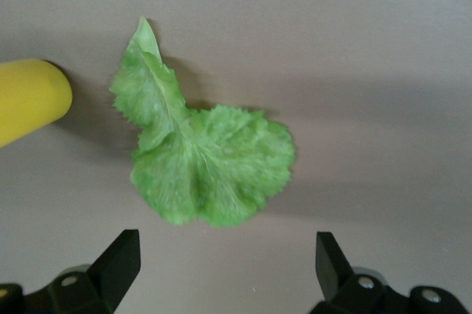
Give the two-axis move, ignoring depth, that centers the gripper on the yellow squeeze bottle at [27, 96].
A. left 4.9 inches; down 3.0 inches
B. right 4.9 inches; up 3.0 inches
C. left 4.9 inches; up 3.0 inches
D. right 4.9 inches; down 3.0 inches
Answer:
C
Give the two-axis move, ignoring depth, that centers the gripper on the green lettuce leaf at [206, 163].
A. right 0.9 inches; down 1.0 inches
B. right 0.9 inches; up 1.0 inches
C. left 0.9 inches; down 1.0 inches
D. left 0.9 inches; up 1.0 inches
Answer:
D
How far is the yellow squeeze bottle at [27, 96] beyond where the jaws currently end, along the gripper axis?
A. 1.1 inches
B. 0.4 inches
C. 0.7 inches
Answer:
A
